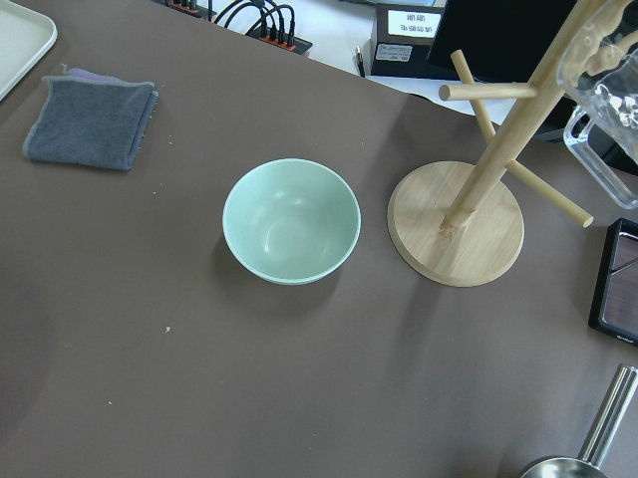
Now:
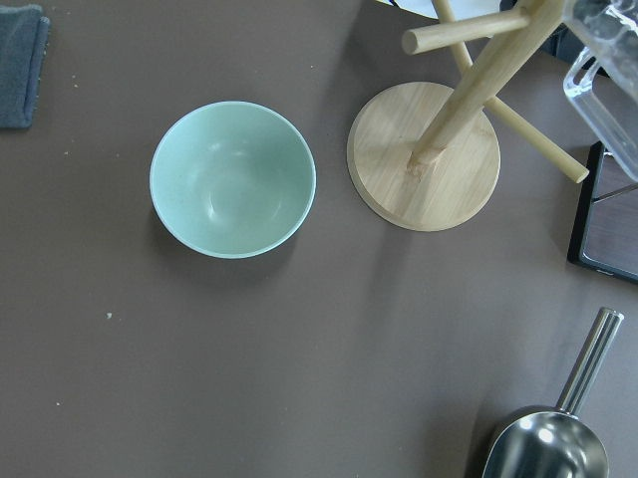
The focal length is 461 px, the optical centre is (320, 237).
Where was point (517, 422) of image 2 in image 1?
[539, 469]
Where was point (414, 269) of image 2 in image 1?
[442, 318]
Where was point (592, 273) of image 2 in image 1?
[613, 340]
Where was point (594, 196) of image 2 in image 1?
[611, 268]
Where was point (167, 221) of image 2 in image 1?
[233, 248]
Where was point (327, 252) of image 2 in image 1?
[364, 295]
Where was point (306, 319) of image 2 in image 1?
[340, 352]
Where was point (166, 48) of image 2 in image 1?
[246, 121]
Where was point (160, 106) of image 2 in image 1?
[236, 163]
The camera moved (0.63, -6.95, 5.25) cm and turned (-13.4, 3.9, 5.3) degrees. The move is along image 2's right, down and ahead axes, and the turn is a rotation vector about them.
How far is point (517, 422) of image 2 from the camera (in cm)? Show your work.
Same point in image 1: (539, 469)
Lens distortion: small
With the camera's turn undone = (539, 469) rotated by (13.4, -3.9, -5.3) degrees = (500, 325)
Parallax in y = 325 − 422 = -97 px
Pixels from centre = 325 − 237 = 88 px
Depth = (focal length × move down − pixels from centre × move ahead) / parallax = (461 × (-6.95) − 88 × 5.25) / (-97) = (-3203.95 − 462) / (-97) = -3665.95 / (-97) = 37.8 cm
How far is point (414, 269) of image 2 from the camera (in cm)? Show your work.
Same point in image 1: (442, 318)
Lens distortion: small
With the camera's turn undone = (442, 318) rotated by (13.4, -3.9, -5.3) degrees = (410, 199)
Parallax in y = 199 − 269 = -70 px
Pixels from centre = 199 − 237 = -38 px
Depth = (focal length × move down − pixels from centre × move ahead) / parallax = (461 × (-6.95) − (-38) × 5.25) / (-70) = (-3203.95 − (-199.5)) / (-70) = -3004.45 / (-70) = 42.9 cm
